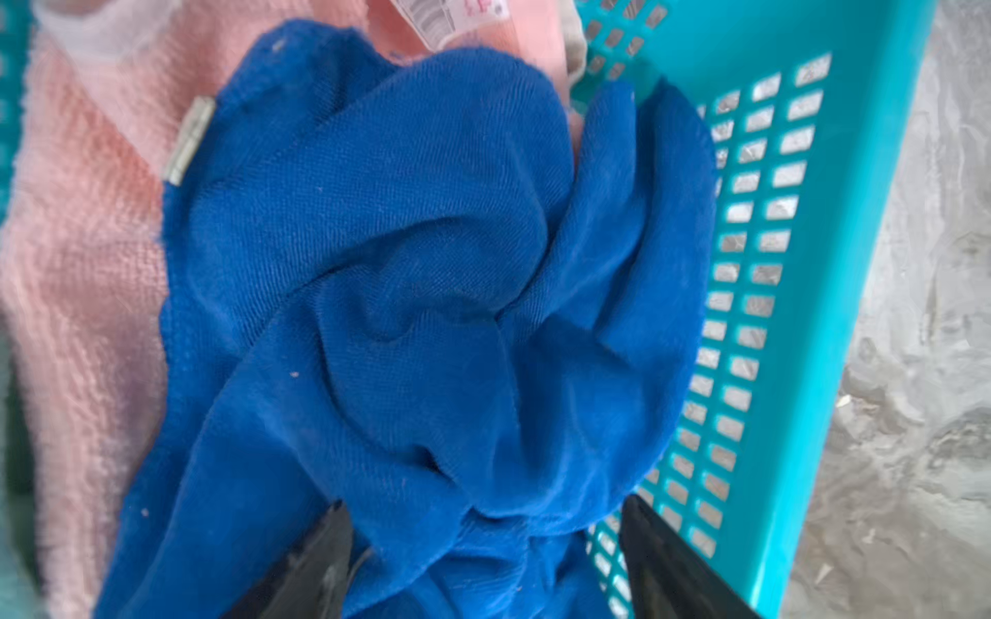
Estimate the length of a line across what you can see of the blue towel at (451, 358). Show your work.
Actual size ~ 17.7 cm
Edges: (162, 311), (684, 396)
Size in the image = sqrt((684 - 162)**2 + (396 - 311)**2) = 529 px
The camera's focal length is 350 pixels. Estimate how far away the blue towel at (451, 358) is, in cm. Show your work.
Distance = focal length * actual size / size in the image = 350 * 17.7 / 529 = 11.7 cm
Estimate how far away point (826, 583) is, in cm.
27.3
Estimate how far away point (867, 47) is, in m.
0.10
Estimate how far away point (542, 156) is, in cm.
10.6
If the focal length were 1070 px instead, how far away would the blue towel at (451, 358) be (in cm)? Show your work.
Distance = focal length * actual size / size in the image = 1070 * 17.7 / 529 = 35.8 cm
